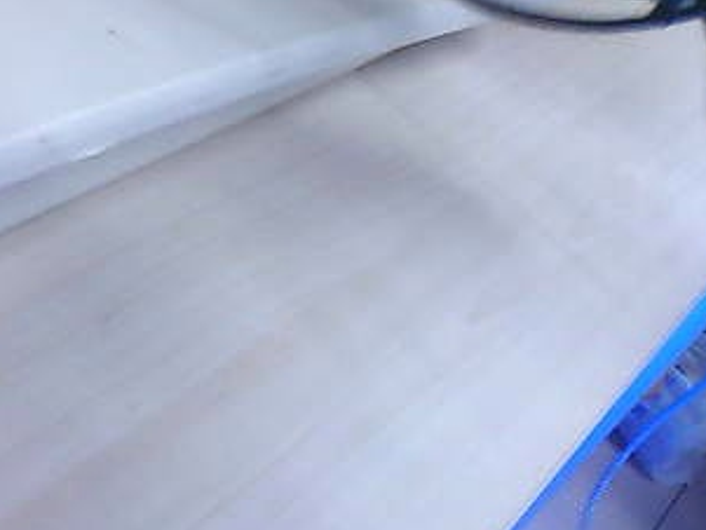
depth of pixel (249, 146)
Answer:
39.4 cm
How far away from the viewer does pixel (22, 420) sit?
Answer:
29.4 cm
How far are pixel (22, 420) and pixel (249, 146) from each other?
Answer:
13.9 cm
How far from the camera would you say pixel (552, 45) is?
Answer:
51.8 cm
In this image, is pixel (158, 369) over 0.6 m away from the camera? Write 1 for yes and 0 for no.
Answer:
0
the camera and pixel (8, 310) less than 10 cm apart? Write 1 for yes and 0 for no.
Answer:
0
